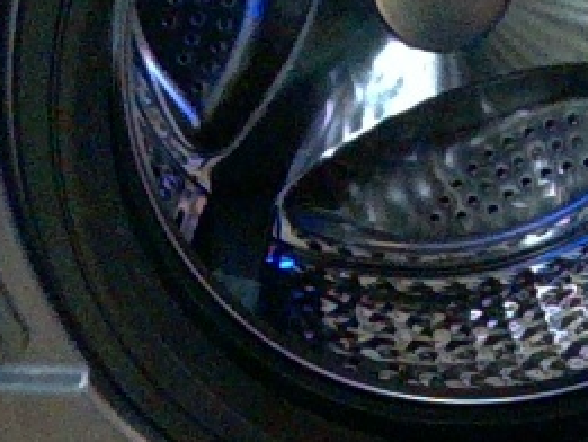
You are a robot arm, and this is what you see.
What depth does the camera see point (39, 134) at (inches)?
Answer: 12.5
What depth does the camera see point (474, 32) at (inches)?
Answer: 29.3
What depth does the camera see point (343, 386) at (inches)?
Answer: 17.7
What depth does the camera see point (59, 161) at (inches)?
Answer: 12.7
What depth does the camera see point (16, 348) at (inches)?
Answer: 14.0
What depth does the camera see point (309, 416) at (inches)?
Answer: 16.5
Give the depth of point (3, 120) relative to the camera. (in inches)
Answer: 12.6
